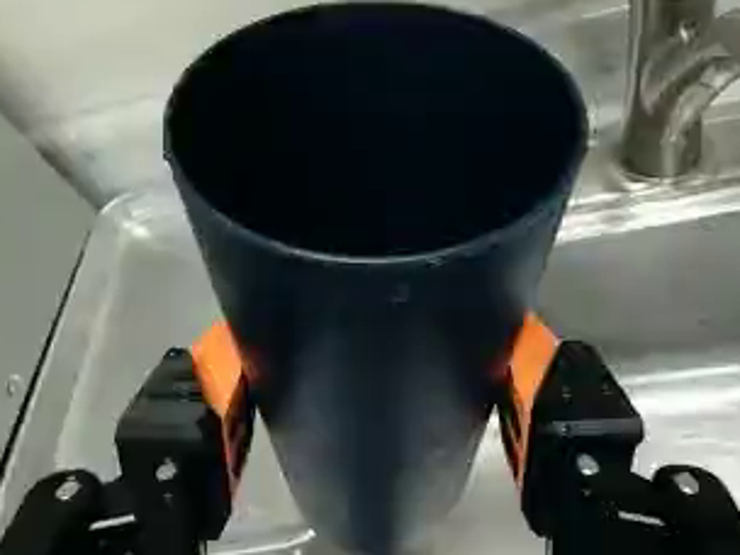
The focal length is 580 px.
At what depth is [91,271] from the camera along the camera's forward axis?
517mm

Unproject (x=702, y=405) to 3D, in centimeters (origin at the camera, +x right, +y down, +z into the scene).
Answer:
(30.0, 11.4, 53.7)

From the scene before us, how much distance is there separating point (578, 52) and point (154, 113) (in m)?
0.36

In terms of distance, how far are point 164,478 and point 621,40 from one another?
45.4cm

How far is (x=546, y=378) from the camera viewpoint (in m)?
0.15

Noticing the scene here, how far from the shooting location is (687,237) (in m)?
0.43

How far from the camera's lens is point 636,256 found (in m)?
0.44

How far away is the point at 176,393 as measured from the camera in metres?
0.14

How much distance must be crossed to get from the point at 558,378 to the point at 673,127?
0.977ft

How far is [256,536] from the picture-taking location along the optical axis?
1.164 ft

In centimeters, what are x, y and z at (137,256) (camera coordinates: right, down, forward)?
(-21.5, -2.0, 54.1)

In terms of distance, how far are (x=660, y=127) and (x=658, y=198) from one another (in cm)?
6.1

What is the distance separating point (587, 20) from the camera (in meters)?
0.43

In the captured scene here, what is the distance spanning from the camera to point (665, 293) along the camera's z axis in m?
0.47

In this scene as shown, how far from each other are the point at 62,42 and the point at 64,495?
0.46m

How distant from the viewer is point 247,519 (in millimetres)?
368

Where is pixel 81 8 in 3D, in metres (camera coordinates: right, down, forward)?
(-0.228, -0.213, 0.440)
